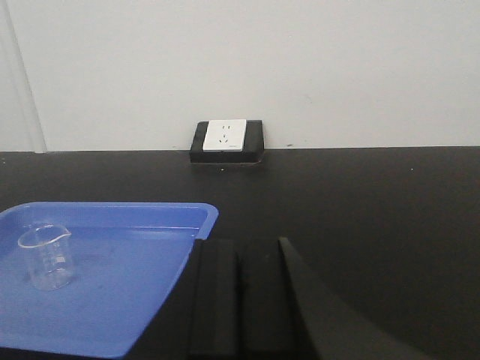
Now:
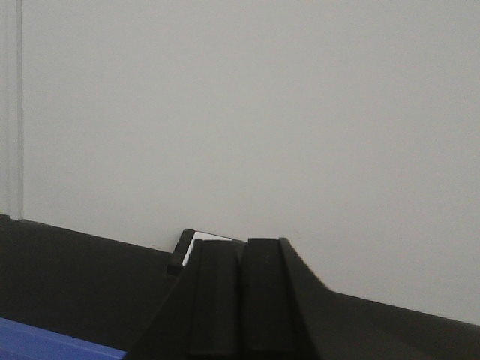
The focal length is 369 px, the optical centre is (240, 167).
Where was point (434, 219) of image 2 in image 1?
[447, 48]
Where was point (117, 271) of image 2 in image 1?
[142, 168]
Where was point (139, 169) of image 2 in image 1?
[141, 73]
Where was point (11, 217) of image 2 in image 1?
[36, 152]
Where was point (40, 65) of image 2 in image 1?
out of view
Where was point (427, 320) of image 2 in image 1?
[454, 152]
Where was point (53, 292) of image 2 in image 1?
[86, 189]
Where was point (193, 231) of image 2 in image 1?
[208, 122]
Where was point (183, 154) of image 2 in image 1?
[180, 45]
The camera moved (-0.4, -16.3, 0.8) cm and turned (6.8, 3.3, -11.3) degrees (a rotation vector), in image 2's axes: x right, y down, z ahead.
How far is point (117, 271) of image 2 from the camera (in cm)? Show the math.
Same point in image 1: (142, 168)
Lens distortion: small
With the camera's turn undone = (142, 168) rotated by (-6.8, -3.3, 11.3) degrees = (116, 190)
Disparity in y = 190 - 271 = -81 px
Pixels from centre = 190 - 167 = 23 px
Depth = (focal length * move down - pixels from centre * move ahead) / disparity = (369 * (-16.3) - 23 * 0.8) / (-81) = (-6014.7 - 18.4) / (-81) = -6033.1 / (-81) = 74.5 cm
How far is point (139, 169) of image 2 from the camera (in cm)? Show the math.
Same point in image 1: (141, 73)
Lens distortion: small
With the camera's turn undone = (141, 73) rotated by (-6.8, -3.3, 11.3) degrees = (137, 98)
Disparity in y = 98 - 169 = -71 px
Pixels from centre = 98 - 167 = -69 px
Depth = (focal length * move down - pixels from centre * move ahead) / disparity = (369 * (-16.3) - (-69) * 0.8) / (-71) = (-6014.7 - (-55.2)) / (-71) = -5959.5 / (-71) = 83.9 cm
